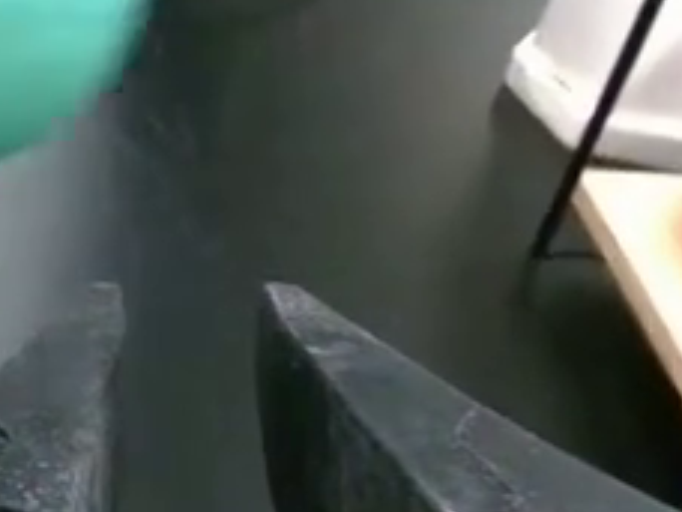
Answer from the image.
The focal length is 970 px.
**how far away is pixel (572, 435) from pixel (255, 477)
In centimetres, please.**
~12.8 centimetres.

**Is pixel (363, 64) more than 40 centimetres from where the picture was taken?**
Yes.

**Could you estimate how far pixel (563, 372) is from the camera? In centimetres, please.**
~43.4 centimetres.

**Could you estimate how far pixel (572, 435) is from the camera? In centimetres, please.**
~41.1 centimetres.

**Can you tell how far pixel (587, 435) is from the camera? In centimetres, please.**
~41.3 centimetres.

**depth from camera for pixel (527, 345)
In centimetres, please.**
~44.1 centimetres.

